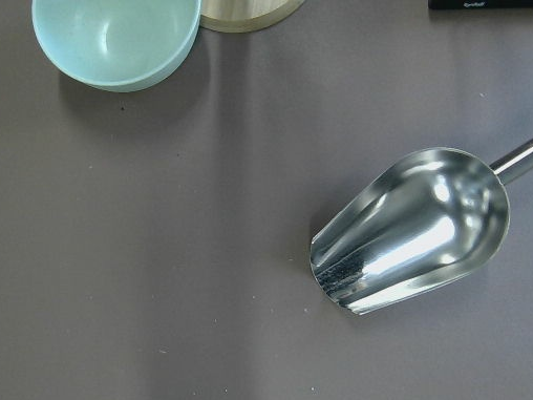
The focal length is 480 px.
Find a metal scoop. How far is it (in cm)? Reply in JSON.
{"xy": [430, 219], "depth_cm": 36.6}
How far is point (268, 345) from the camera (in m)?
0.396
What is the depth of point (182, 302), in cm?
40.6
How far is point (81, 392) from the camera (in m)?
0.410
